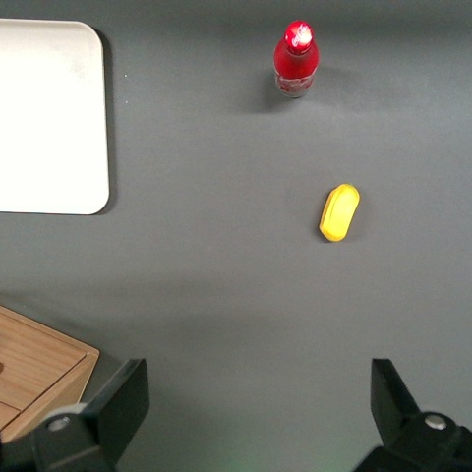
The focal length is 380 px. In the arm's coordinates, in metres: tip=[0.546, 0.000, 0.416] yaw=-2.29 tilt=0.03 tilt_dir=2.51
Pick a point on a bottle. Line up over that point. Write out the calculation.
Bottle: at (297, 56)
Spot straight below the gripper: (272, 227)
Offset right in the picture ≈ 0.032 m
Offset up in the picture ≈ 0.198 m
Picture right, in the arm's axes = (cos(yaw), sin(yaw)) = (cos(-2.29), sin(-2.29)) = (-0.659, -0.752)
Picture up, in the arm's axes = (-sin(yaw), cos(yaw)) = (0.752, -0.659)
Move = offset right × picture right + offset up × picture up = 0.032 × (-0.659, -0.752) + 0.198 × (0.752, -0.659) = (0.128, -0.155) m
Target = tip + move = (0.546, 0.000) + (0.128, -0.155) = (0.674, -0.155) m
Length of the move = √(0.128² + (-0.155)²) = 0.201 m
Lined up to begin with (within 0.02 m)? 0.201 ≥ 0.02, so no
